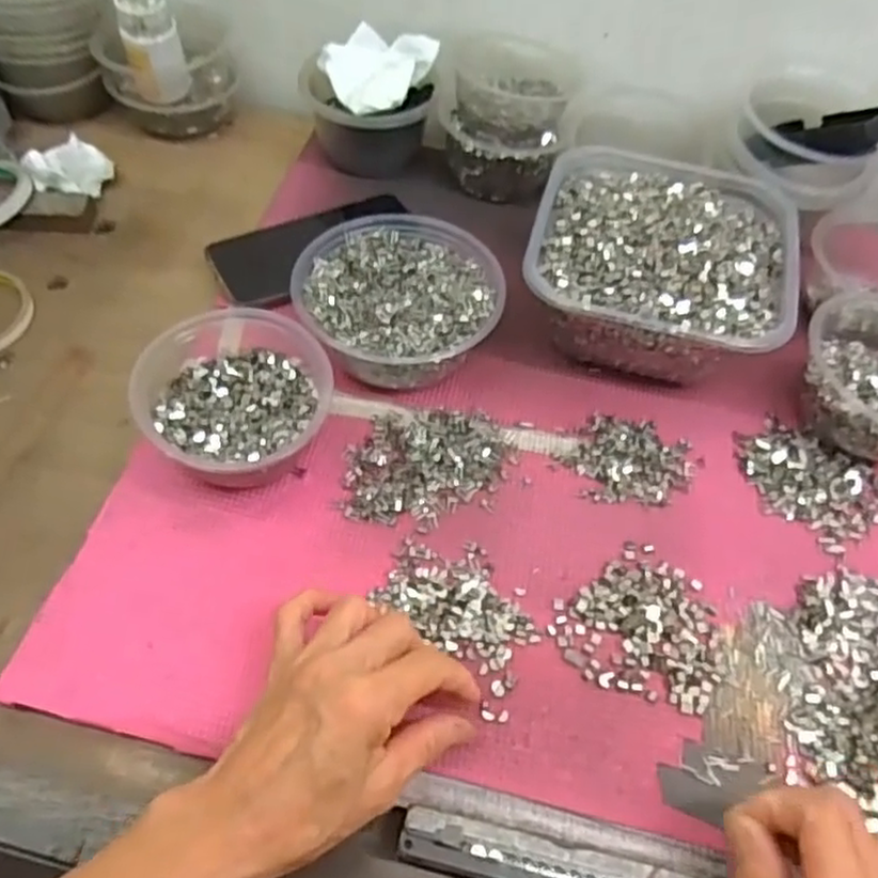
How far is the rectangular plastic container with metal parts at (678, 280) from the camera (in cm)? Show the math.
Opposite edges: (523, 264), (800, 264)
Real span ≈ 19.7 cm
Span in the image = 800 − 523 = 277 px
Focal length ≈ 750 px
Depth = focal length × real span / span in the image = 750 × 19.7 / 277 = 53.3 cm
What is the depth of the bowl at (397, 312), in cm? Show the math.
Opposite edges: (291, 302), (505, 302)
Real span ≈ 14.7 cm
Span in the image = 505 − 291 = 214 px
Depth = focal length × real span / span in the image = 750 × 14.7 / 214 = 51.5 cm
